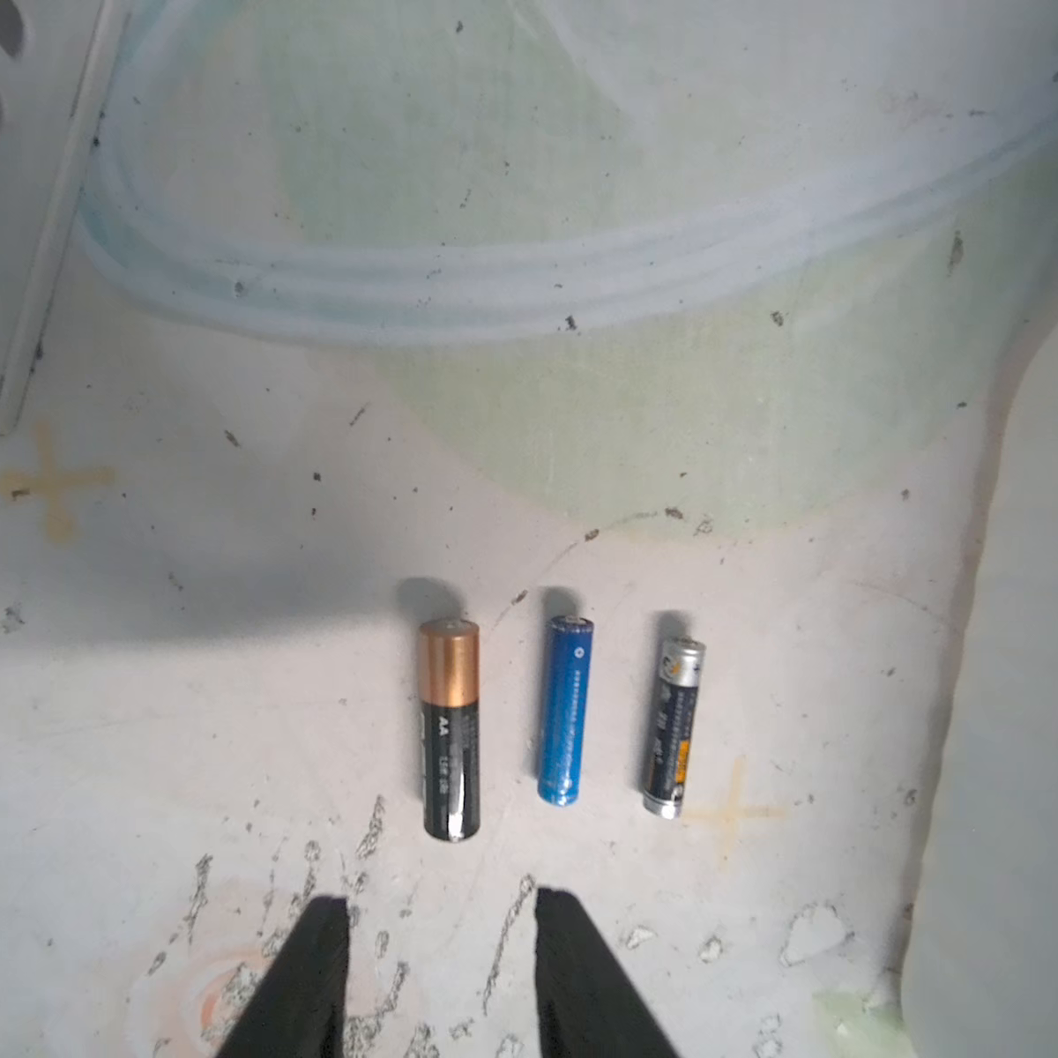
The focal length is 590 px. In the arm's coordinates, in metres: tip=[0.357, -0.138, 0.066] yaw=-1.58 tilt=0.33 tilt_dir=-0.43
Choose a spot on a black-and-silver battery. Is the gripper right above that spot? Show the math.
Black-and-silver battery: at (680, 651)
Going straight down, the gripper lands at: (416, 751)
Offset right in the image ≈ 0.064 m
Offset up in the image ≈ 0.021 m
Image right, in the arm's axes = (cos(yaw), sin(yaw)) = (cos(-1.58), sin(-1.58)) = (-0.009, -1.000)
Image up, in the arm's axes = (-sin(yaw), cos(yaw)) = (1.000, -0.009)
Move = offset right · image right + offset up · image up = 0.064 · (-0.009, -1.000) + 0.021 · (1.000, -0.009) = (0.020, -0.064) m
Target = tip + move = (0.357, -0.138) + (0.020, -0.064) = (0.377, -0.202) m
Distance to move = √(0.020² + (-0.064)²) = 0.067 m
Lined up (within 0.02 m)? 0.067 ≥ 0.02, so no
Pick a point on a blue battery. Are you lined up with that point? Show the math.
Blue battery: at (568, 629)
Going straight down, the gripper lands at: (416, 751)
Offset right in the image ≈ 0.035 m
Offset up in the image ≈ 0.027 m
Image right, in the arm's axes = (cos(yaw), sin(yaw)) = (cos(-1.58), sin(-1.58)) = (-0.009, -1.000)
Image up, in the arm's axes = (-sin(yaw), cos(yaw)) = (1.000, -0.009)
Move = offset right · image right + offset up · image up = 0.035 · (-0.009, -1.000) + 0.027 · (1.000, -0.009) = (0.027, -0.035) m
Target = tip + move = (0.357, -0.138) + (0.027, -0.035) = (0.384, -0.173) m
Distance to move = √(0.027² + (-0.035)²) = 0.044 m
Lined up (within 0.02 m)? 0.044 ≥ 0.02, so no
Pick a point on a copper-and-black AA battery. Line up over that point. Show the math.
Copper-and-black AA battery: at (444, 637)
Going straight down, the gripper lands at: (416, 751)
Offset right in the image ≈ 0.006 m
Offset up in the image ≈ 0.027 m
Image right, in the arm's axes = (cos(yaw), sin(yaw)) = (cos(-1.58), sin(-1.58)) = (-0.009, -1.000)
Image up, in the arm's axes = (-sin(yaw), cos(yaw)) = (1.000, -0.009)
Move = offset right · image right + offset up · image up = 0.006 · (-0.009, -1.000) + 0.027 · (1.000, -0.009) = (0.027, -0.006) m
Target = tip + move = (0.357, -0.138) + (0.027, -0.006) = (0.384, -0.144) m
Distance to move = √(0.027² + (-0.006)²) = 0.028 m
Lined up to begin with (within 0.02 m)? 0.028 ≥ 0.02, so no
